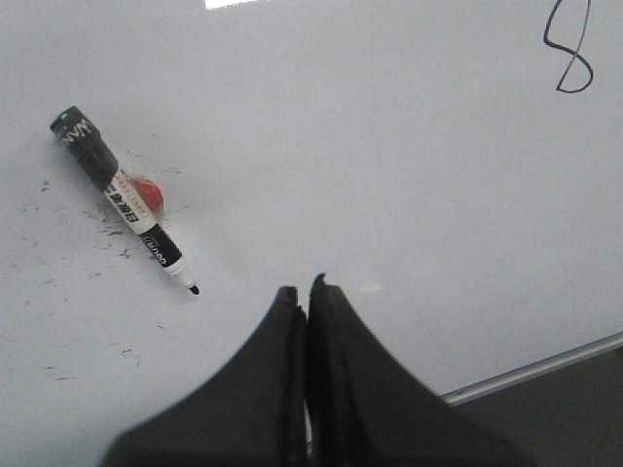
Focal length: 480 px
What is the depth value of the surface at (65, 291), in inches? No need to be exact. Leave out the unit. 13
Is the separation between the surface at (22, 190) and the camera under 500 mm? Yes.
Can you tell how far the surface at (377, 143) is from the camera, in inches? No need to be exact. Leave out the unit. 14
